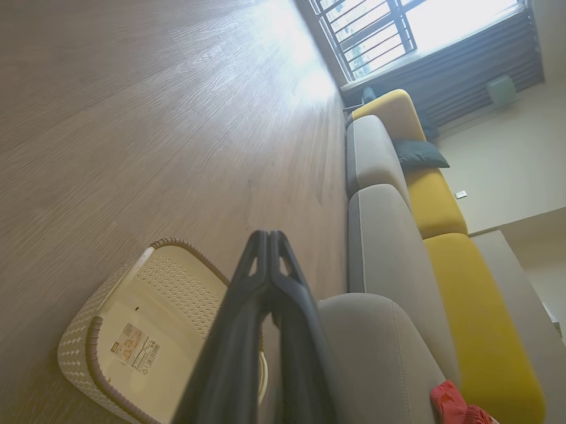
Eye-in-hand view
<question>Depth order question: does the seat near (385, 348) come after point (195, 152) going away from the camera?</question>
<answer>nope</answer>
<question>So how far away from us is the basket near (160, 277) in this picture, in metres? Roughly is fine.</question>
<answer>0.53 metres</answer>
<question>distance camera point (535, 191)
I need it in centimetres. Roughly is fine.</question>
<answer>233 centimetres</answer>
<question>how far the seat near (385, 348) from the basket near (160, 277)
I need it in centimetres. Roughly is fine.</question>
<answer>52 centimetres</answer>
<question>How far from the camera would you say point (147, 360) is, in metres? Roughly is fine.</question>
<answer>0.50 metres</answer>
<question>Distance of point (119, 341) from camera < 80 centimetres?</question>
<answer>yep</answer>
